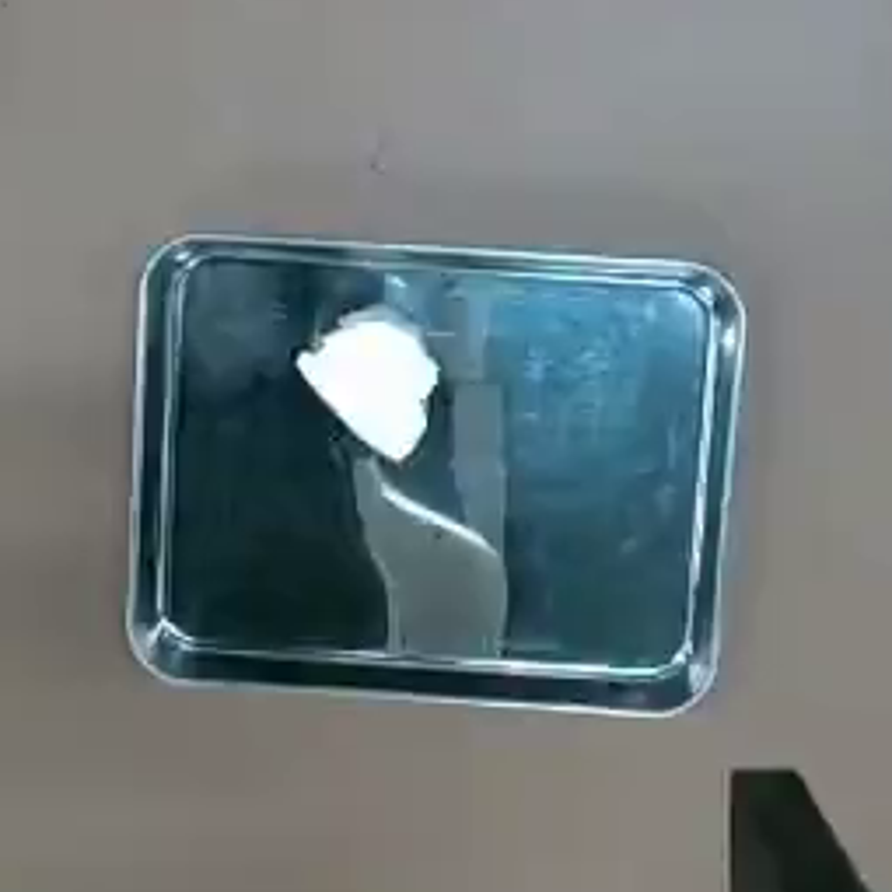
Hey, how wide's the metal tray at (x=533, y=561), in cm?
Maybe 26.7 cm.
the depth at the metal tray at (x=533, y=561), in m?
0.610 m or so.
